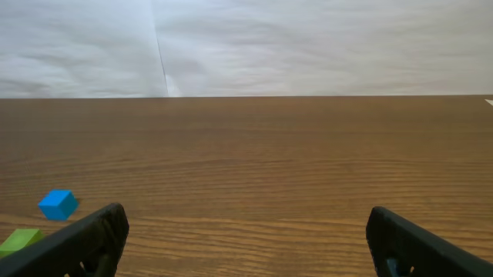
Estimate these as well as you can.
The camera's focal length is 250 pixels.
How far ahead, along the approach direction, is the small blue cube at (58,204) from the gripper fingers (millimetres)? 158 mm
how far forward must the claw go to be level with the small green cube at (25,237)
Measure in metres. 0.107 m
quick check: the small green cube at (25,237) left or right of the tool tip Left
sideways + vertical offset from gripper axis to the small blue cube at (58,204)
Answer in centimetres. Left 23.4 cm, down 14.1 cm
